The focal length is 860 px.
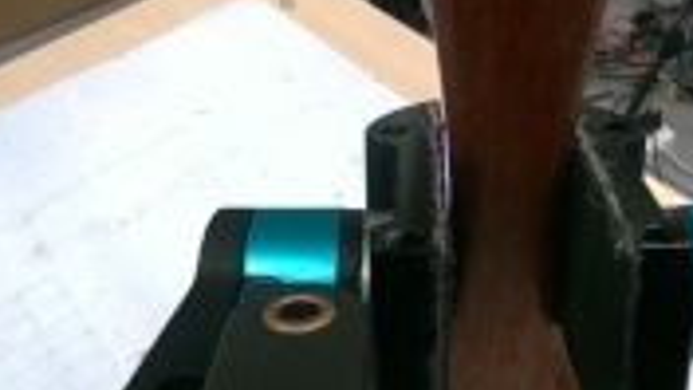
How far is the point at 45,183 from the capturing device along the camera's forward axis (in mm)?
626

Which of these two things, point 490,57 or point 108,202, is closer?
point 490,57

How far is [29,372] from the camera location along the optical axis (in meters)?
0.505

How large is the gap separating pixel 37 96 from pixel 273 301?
0.690 meters

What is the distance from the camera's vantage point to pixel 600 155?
0.293 ft

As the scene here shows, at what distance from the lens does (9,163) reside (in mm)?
652

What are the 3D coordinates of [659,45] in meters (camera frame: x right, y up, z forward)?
(0.620, 0.295, 1.636)

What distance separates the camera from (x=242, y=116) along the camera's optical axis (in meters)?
0.646

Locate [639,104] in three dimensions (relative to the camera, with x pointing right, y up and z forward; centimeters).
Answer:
(55.1, 16.9, 156.0)

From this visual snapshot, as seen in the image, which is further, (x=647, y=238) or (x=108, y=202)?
(x=108, y=202)

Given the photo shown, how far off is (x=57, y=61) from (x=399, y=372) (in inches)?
28.87

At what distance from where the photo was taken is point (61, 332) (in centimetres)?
52.2

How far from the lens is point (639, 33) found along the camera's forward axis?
65.81 inches

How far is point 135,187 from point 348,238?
54.2 cm

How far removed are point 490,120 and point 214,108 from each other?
58.5cm

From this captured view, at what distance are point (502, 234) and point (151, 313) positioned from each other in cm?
45.1

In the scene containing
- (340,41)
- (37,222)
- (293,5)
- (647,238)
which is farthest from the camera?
(293,5)

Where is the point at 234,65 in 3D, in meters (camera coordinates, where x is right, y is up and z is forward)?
(-0.089, 0.106, 0.697)

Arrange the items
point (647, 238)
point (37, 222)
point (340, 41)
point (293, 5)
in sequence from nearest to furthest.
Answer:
point (647, 238)
point (37, 222)
point (340, 41)
point (293, 5)

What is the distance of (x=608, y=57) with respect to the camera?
5.471 ft

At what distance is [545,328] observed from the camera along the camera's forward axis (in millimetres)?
99

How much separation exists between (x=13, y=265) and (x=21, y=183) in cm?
8.2
